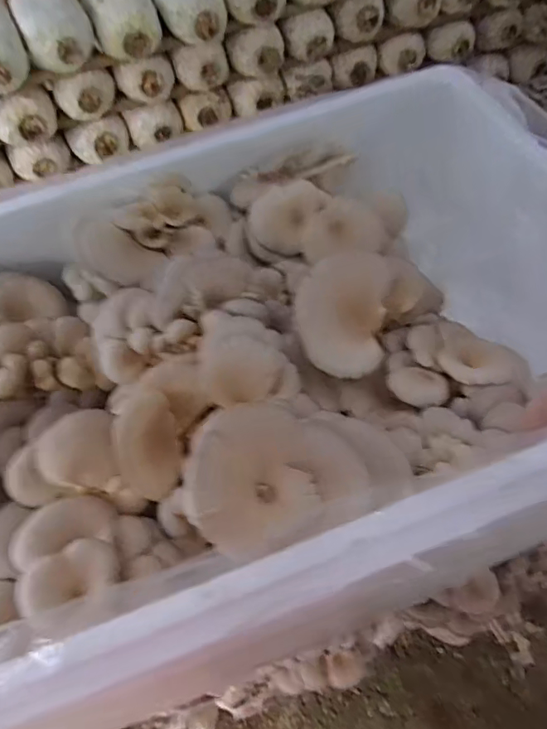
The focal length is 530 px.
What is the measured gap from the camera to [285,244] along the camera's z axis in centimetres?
48.6

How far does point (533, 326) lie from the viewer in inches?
19.15

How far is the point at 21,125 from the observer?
1.292 m

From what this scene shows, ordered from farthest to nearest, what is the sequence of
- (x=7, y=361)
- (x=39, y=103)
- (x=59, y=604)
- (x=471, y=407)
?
(x=39, y=103)
(x=7, y=361)
(x=471, y=407)
(x=59, y=604)

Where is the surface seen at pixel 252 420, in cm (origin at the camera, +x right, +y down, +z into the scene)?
(-1.3, 3.5, 33.0)

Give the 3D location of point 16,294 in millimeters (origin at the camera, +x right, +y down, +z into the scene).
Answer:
(-237, -65, 494)

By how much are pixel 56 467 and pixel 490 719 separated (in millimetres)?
1194

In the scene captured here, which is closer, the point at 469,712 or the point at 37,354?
the point at 37,354

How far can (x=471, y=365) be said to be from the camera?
1.330ft

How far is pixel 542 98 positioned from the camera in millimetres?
1703

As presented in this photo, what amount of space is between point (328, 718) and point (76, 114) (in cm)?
151.2

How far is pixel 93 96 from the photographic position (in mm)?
1334

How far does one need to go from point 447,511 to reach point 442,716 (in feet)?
3.579

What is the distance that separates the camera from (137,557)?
36.3 centimetres

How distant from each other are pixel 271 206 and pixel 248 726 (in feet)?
3.640

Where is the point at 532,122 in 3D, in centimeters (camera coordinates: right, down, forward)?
(23.0, -21.5, 47.4)

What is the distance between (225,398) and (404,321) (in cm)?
18.3

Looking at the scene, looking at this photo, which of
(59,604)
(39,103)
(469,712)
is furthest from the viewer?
(39,103)

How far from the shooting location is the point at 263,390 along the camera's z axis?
0.394m

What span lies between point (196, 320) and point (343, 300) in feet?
0.386

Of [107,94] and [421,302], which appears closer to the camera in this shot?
[421,302]

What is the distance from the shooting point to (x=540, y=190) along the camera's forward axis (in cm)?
46.2

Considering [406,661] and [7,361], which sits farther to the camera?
[406,661]
